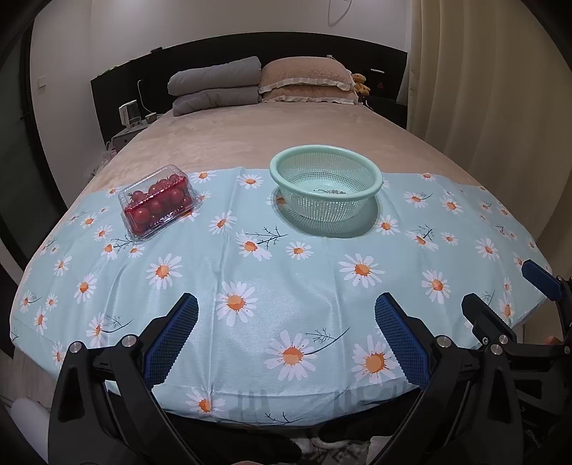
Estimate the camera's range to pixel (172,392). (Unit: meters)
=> Maybe 0.191 meters.
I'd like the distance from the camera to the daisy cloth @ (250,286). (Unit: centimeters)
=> The camera is 29.1 centimeters from the daisy cloth @ (250,286).
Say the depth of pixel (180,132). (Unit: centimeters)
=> The camera is 85.5 centimeters from pixel (180,132).
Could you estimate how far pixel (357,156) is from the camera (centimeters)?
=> About 43.5 centimeters from the camera.
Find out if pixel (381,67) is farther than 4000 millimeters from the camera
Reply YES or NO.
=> NO
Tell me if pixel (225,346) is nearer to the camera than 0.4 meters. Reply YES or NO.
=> YES
